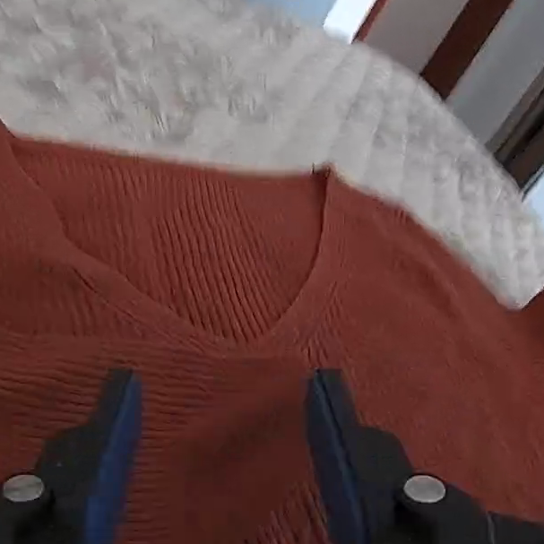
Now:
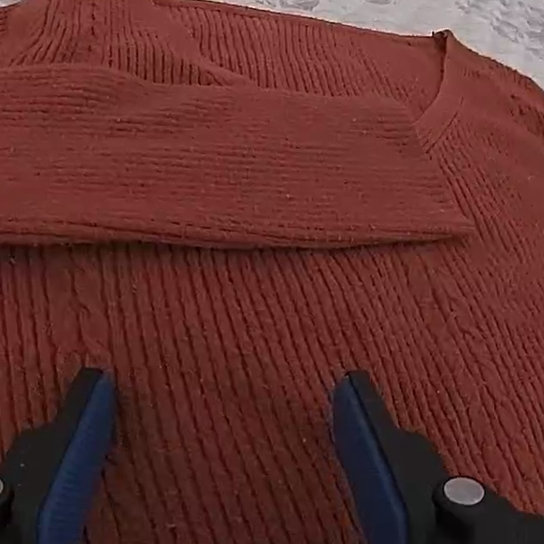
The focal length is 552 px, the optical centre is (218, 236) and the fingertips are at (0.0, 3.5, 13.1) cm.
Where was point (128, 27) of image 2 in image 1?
out of view
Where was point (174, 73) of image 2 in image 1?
[32, 275]
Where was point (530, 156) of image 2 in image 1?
[410, 324]
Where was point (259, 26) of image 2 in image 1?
[128, 182]
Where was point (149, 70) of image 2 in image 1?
[5, 273]
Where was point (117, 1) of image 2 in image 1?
out of view
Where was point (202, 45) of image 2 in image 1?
[65, 221]
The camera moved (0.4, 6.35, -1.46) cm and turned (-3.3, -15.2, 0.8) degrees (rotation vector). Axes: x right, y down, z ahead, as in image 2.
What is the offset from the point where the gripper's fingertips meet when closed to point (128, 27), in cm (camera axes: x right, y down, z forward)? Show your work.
In image 1: out of view, so can't triangulate
Depth ≈ 21.8 cm
Right of the camera ≈ -3.8 cm
Down from the camera ≈ -8.8 cm
Offset = (right, down, depth) − fingertips = (-3.8, -8.8, 21.8) − (0.0, 3.5, 13.1) = (-3.8, -12.3, 8.7) cm
Is that point where the fingertips would close? no
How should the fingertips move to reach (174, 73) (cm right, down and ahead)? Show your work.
In image 1: (32, 275)
Lens distortion: small
Without the rotation = (32, 275) rotated by (3.3, 15.2, -0.8) degrees = (186, 243)
Parallax in y = 243 − 73 = 170 px
Pixels from centre = 243 − 236 = 7 px
Depth = (focal length × move down − pixels from centre × move ahead) / parallax = (552 × 6.35 − 7 × (-1.46)) / 170 = (3505.2 − (-10.22)) / 170 = 3515.42 / 170 = 20.7 cm
Right of the camera ≈ -1.7 cm
Down from the camera ≈ -6.3 cm
Offset = (right, down, depth) − fingertips = (-1.7, -6.3, 20.7) − (0.0, 3.5, 13.1) = (-1.7, -9.8, 7.6) cm
Is that point where the fingertips would close? no
